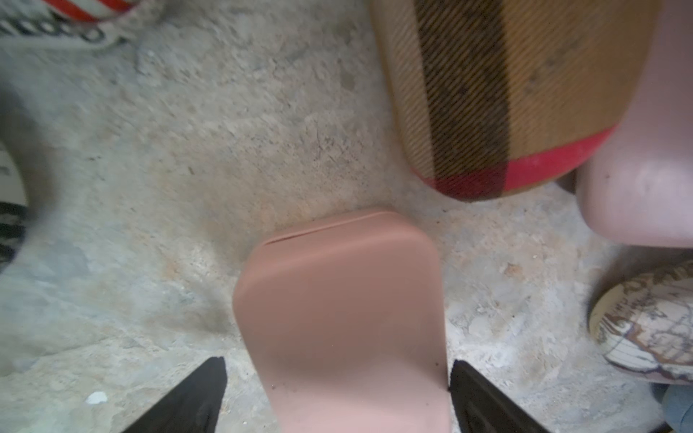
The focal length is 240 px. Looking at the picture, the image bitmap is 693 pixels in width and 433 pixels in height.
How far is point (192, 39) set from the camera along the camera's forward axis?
0.234 ft

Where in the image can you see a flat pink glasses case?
(345,318)

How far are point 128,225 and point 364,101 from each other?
9.2 cm

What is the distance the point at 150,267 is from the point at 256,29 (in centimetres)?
8.6

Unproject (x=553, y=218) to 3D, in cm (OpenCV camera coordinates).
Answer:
(9.5, -0.4, 10.6)

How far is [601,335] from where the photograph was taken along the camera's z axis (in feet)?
0.391

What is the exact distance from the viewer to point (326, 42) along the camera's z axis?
0.248 ft

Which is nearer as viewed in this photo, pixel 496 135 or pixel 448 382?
pixel 496 135

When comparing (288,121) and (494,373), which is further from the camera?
(494,373)

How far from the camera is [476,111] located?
5.7 centimetres

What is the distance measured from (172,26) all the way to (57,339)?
0.119 meters

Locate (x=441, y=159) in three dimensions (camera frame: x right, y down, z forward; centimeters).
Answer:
(2.8, -1.7, 6.4)

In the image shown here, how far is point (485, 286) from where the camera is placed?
0.374ft

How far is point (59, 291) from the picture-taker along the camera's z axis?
90 mm

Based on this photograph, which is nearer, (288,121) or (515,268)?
(288,121)

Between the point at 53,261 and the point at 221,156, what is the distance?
7.1cm

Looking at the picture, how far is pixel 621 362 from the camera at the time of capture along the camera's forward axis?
116mm

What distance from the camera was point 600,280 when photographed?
0.121 meters
